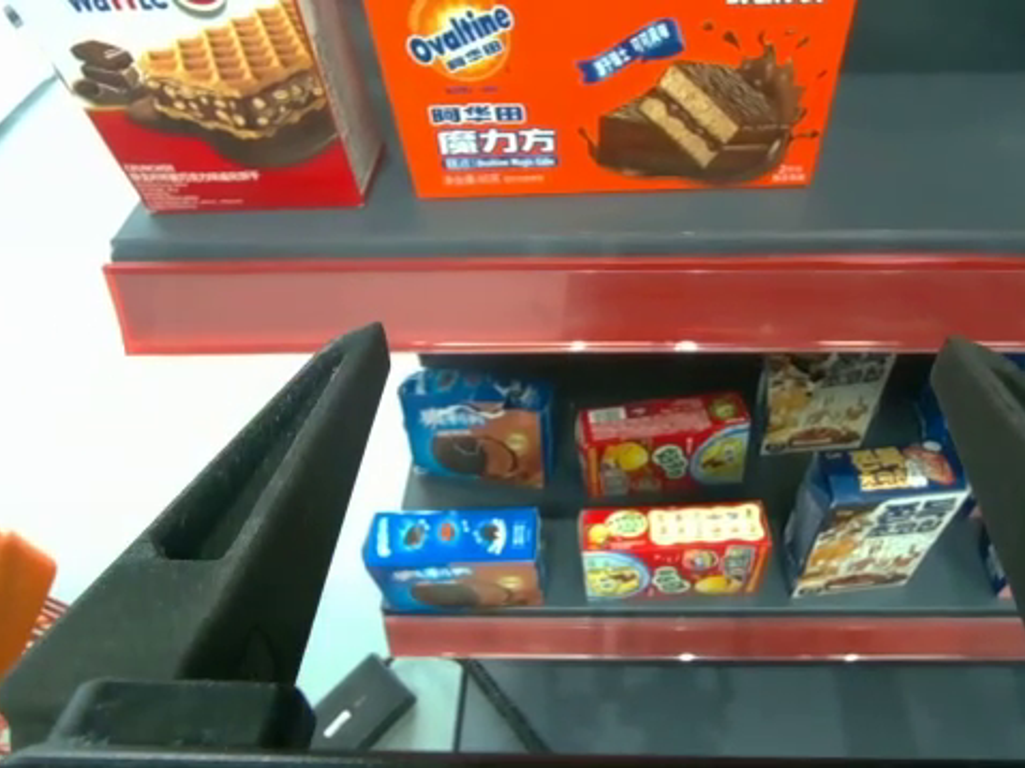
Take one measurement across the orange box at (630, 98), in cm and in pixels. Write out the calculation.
Physical size ≈ 16.4 cm
Edges: (391, 98), (830, 98)
Size in pixels = 830 - 391 = 439 px
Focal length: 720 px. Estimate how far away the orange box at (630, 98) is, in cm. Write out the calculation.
Distance from the camera = focal length * physical size / size in pixels = 720 * 16.4 / 439 = 26.9 cm
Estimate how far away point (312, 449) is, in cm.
9.6
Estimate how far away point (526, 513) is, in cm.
56.0
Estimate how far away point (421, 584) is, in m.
0.56
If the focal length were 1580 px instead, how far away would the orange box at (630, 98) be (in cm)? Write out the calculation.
Distance from the camera = focal length * physical size / size in pixels = 1580 * 16.4 / 439 = 59.0 cm
